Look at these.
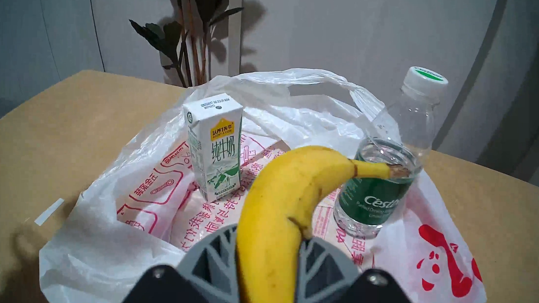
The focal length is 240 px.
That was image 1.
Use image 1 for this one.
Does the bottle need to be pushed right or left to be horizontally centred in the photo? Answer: left
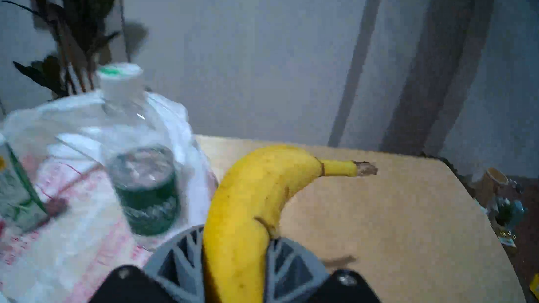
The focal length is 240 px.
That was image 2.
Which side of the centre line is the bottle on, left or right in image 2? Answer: left
